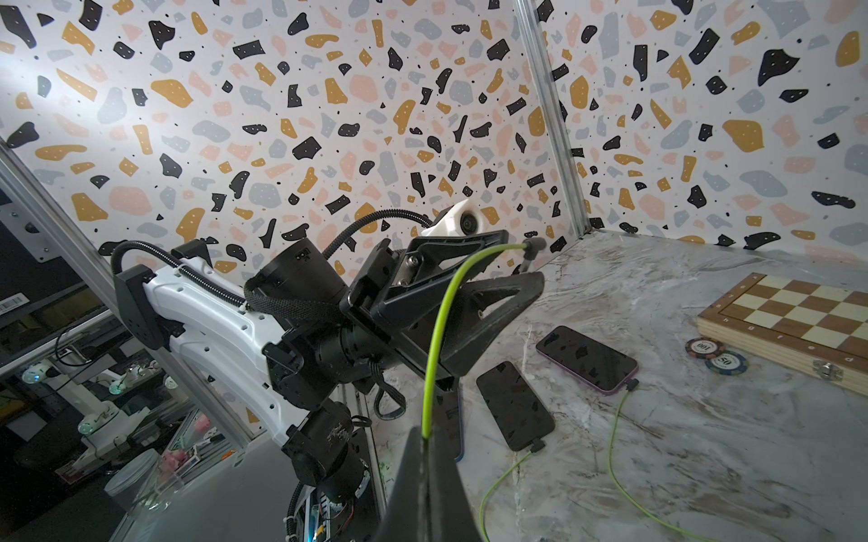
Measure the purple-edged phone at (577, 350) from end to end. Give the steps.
Real size ≈ 13.7 cm
Edge pixels: (550, 333), (624, 380)
Size in the image = √((624 − 550)² + (380 − 333)²) = 88 px
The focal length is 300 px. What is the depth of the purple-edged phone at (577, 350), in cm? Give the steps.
Distance = focal length × real size / size in the image = 300 × 13.7 / 88 = 46.7 cm
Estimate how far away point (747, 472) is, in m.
0.295
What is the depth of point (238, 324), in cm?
31.3
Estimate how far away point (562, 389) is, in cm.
46.2
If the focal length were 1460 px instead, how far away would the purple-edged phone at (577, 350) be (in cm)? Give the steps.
Distance = focal length × real size / size in the image = 1460 × 13.7 / 88 = 227.3 cm
